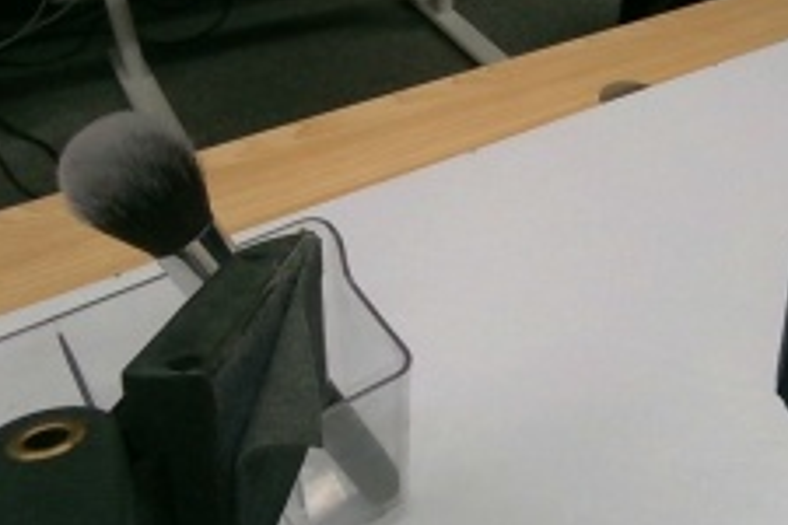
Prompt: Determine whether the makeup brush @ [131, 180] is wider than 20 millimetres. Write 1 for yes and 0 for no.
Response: 1

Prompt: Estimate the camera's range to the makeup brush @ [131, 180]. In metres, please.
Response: about 0.193 metres

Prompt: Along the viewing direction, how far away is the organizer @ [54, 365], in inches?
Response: about 8.7 inches

